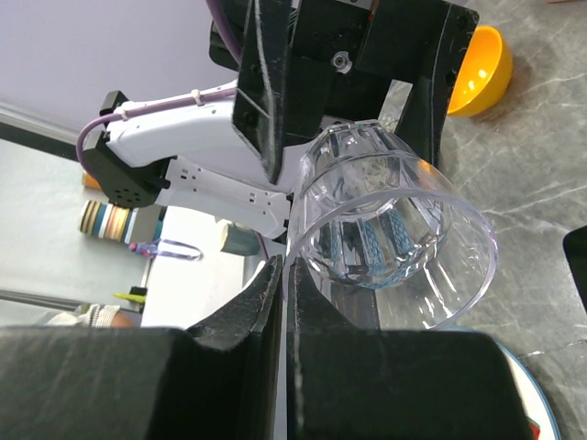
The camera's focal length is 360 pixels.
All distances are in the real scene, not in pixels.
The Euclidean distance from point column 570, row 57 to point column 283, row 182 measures 666 millimeters.
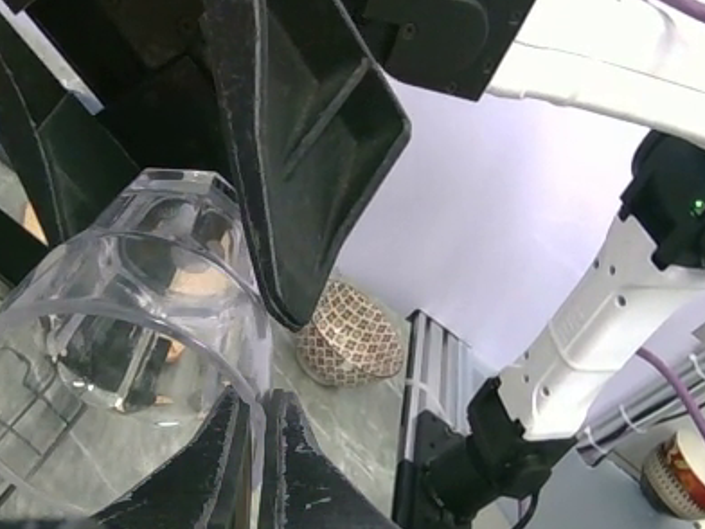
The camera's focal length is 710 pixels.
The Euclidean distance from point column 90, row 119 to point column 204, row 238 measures 79 millimeters.
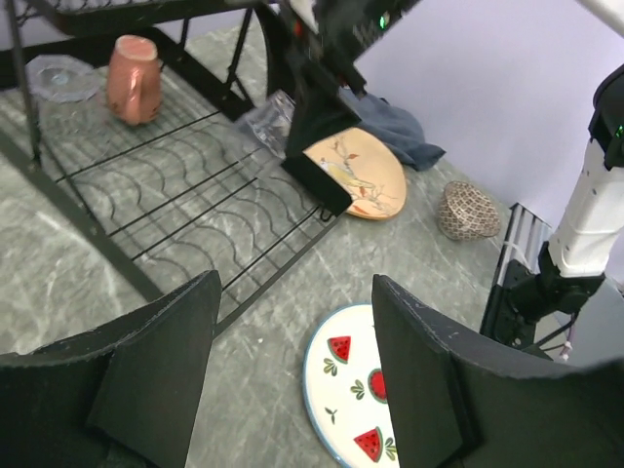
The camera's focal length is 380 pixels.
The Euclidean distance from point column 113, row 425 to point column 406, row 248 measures 579 millimeters.
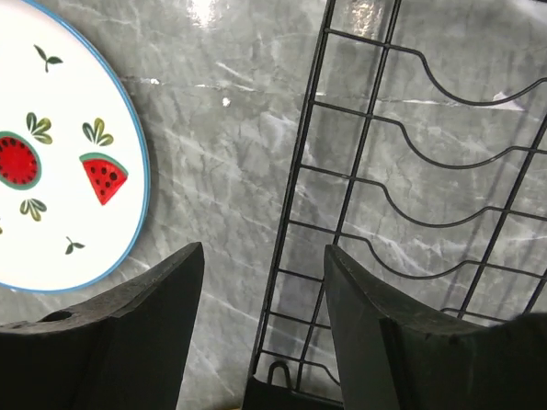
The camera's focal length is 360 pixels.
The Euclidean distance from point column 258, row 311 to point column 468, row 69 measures 213 millimeters.
